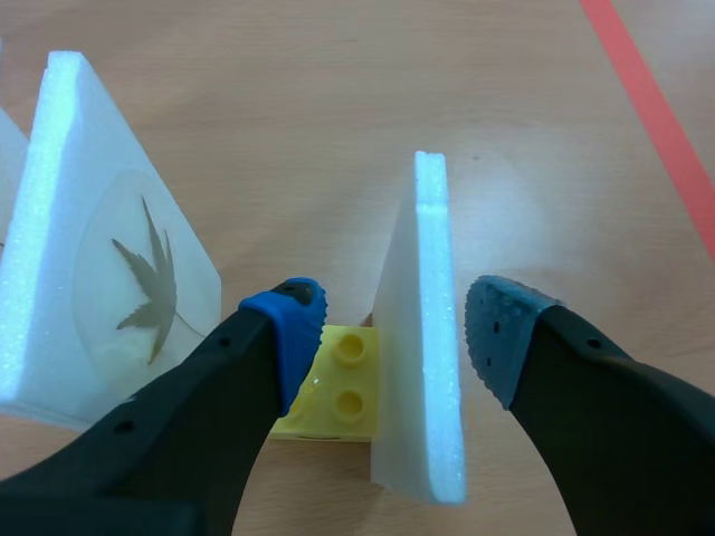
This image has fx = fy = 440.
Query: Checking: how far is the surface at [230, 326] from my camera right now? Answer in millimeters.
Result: 103
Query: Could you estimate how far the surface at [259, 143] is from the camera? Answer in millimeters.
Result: 181
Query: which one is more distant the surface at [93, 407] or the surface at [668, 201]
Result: surface at [668, 201]
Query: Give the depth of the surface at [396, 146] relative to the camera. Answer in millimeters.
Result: 187
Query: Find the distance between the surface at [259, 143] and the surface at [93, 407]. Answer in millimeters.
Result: 135
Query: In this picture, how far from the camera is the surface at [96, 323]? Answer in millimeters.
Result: 70
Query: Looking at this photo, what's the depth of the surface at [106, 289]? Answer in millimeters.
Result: 73
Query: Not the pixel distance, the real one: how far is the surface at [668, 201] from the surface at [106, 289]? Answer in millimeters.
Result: 215
